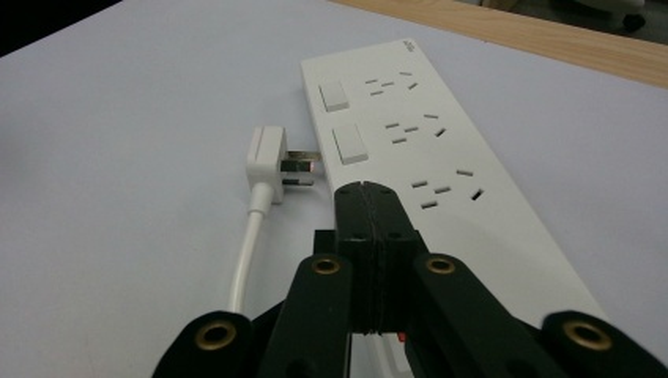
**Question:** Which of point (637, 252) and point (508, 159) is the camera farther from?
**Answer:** Point (508, 159).

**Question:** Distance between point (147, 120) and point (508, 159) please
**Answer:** Approximately 26.1 cm.

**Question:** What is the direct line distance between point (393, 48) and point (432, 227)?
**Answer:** Approximately 14.8 cm.

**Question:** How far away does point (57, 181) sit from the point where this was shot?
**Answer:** Approximately 23.5 cm.

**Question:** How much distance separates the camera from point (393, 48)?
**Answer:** Approximately 24.3 cm.

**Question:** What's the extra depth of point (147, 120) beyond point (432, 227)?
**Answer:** Approximately 11.4 cm.

